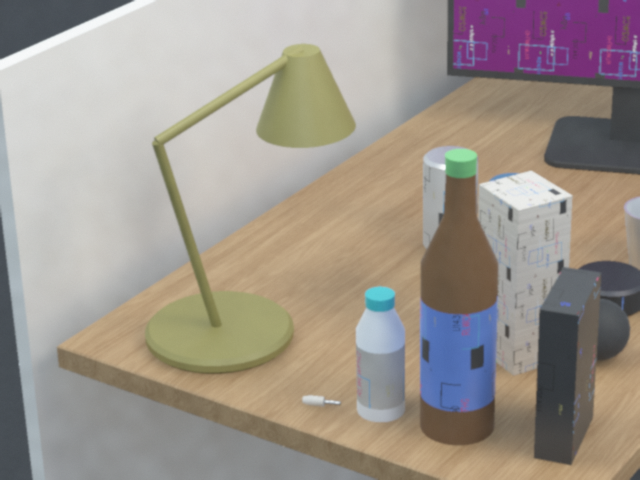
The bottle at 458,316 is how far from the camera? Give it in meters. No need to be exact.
1.6 m
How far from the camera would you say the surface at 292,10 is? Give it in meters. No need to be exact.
2.2 m
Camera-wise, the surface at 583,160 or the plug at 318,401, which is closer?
the plug at 318,401
